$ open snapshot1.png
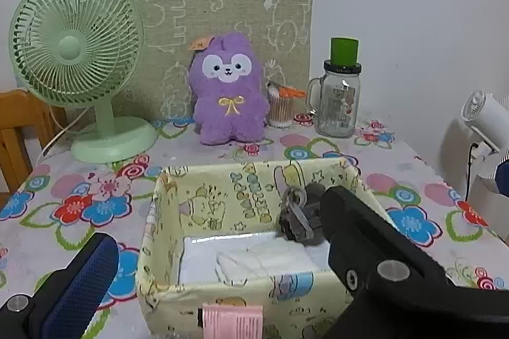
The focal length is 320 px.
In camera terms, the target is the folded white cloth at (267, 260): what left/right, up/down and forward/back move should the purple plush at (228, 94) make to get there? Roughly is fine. Right: 5 cm, down: 20 cm and back: 28 cm.
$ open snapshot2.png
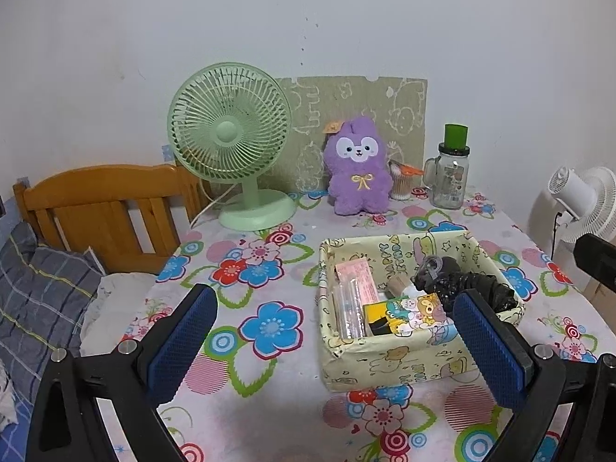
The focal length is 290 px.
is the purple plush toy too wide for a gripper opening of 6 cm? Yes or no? Yes.
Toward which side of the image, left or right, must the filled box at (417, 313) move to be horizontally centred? Left.
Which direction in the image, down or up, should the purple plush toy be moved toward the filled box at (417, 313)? Down.
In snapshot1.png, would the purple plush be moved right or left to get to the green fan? Left.
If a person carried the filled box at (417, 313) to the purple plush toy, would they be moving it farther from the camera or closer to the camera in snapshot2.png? Farther.
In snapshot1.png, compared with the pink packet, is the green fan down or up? Up.
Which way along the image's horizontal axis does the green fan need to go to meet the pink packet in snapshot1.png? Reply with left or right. Right.
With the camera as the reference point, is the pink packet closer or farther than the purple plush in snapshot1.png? Closer.
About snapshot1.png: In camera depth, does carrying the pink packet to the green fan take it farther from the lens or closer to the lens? Farther.
